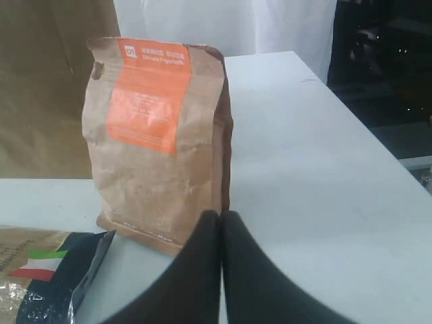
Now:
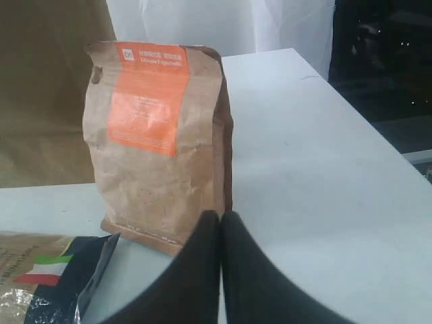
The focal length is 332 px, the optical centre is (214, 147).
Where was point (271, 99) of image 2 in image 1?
[270, 101]
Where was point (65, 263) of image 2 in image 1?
[59, 259]
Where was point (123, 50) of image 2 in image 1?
[125, 46]
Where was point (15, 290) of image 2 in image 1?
[8, 284]
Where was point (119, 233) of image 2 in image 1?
[115, 230]
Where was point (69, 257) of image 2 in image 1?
[64, 253]
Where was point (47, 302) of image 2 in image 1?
[41, 297]
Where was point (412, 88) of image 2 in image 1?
[409, 94]
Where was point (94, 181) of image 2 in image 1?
[91, 177]
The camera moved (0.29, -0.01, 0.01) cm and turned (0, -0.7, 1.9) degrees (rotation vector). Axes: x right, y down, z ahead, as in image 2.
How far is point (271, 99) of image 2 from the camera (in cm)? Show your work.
Same point in image 1: (270, 101)
Lens distortion: small
Without the rotation = (270, 101) rotated by (0, 0.7, -1.9) degrees = (273, 99)
Disparity in x = 273 - 271 = 2 px, too small to triangulate
Depth ~ 55.0 cm
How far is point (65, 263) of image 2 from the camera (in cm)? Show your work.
Same point in image 1: (59, 259)
Lens distortion: small
Without the rotation = (59, 259) rotated by (0, 0.7, -1.9) degrees = (68, 263)
Disparity in x = 68 - 65 = 3 px, too small to triangulate
Depth ~ 30.7 cm
